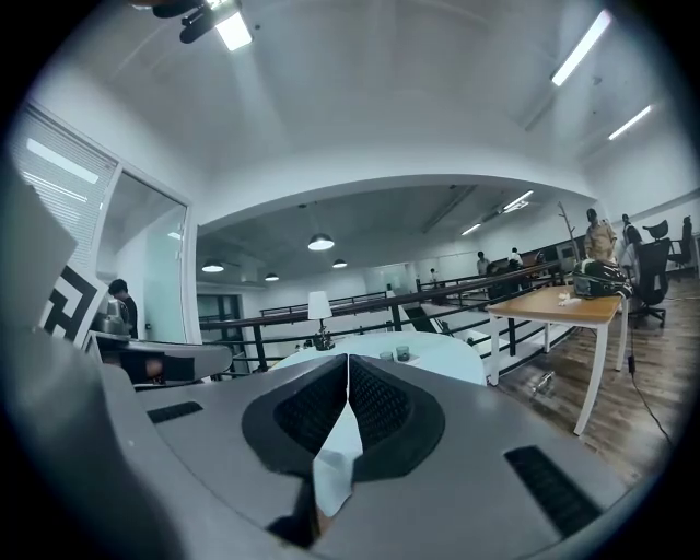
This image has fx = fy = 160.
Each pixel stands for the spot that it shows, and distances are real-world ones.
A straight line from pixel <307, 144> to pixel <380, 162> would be eighty-five centimetres long.
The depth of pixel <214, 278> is four hundred twenty-eight centimetres.
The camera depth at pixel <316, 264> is six hundred seventeen centimetres.
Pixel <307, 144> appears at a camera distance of one hundred fifty-four centimetres.
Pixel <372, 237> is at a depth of six hundred seven centimetres.
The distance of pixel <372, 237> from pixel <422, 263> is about two hundred nine centimetres.
